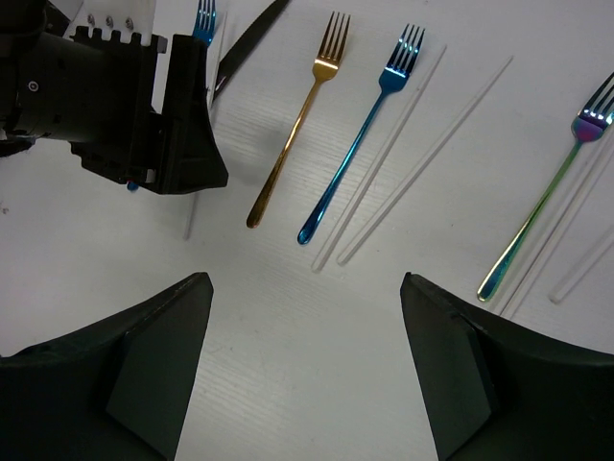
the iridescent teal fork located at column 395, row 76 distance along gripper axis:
24.0 cm
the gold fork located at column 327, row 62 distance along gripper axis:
26.5 cm
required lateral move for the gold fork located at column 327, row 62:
Right
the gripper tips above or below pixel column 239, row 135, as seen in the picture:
Below
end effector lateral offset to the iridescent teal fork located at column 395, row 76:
8.0 cm to the right
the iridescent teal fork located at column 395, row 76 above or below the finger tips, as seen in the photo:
Above
